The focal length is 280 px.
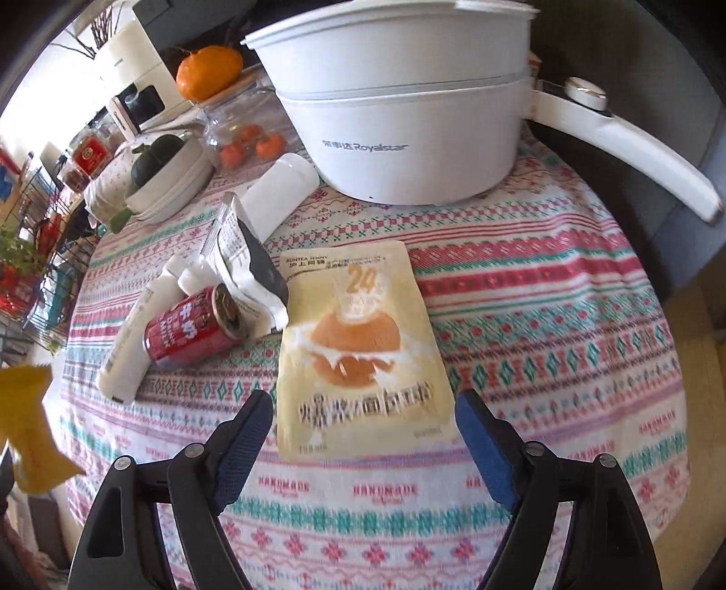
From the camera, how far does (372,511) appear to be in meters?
0.149

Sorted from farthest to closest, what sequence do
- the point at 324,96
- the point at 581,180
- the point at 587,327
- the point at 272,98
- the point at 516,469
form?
the point at 272,98, the point at 581,180, the point at 587,327, the point at 324,96, the point at 516,469

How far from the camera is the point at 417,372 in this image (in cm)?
14.4

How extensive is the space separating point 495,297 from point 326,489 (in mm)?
178

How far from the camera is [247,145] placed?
298 millimetres

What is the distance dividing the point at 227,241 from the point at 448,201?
6.96 inches

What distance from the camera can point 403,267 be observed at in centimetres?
19.1

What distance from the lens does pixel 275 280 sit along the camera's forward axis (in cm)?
17.5

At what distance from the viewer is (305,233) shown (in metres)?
0.249

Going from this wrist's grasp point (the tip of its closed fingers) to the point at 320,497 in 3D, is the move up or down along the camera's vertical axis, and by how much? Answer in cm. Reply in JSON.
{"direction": "down", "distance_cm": 8.3}

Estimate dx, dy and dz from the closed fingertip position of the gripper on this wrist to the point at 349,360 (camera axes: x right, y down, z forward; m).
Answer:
(-0.010, -0.013, 0.026)

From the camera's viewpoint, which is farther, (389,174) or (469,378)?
(389,174)

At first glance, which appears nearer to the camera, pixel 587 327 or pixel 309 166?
pixel 587 327

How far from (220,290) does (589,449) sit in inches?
11.43

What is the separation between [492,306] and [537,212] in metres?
0.111

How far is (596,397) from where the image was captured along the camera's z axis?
138mm

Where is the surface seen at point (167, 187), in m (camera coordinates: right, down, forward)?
(-0.274, -0.181, 0.283)

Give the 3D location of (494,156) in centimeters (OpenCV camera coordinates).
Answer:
(10.3, -13.0, 17.9)

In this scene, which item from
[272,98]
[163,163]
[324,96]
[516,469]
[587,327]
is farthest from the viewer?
[163,163]

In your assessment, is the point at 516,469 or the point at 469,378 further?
the point at 469,378

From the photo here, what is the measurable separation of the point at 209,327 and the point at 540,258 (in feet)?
0.850

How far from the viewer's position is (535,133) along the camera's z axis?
10.10 inches

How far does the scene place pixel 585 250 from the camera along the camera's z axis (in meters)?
0.177

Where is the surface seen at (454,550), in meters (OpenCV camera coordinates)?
(0.057, 0.147, 0.125)

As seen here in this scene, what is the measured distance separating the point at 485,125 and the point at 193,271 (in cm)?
26.0

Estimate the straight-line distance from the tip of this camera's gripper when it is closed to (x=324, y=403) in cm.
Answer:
2.8

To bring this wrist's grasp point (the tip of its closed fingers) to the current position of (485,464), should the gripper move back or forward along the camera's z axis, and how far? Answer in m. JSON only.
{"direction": "back", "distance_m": 0.052}
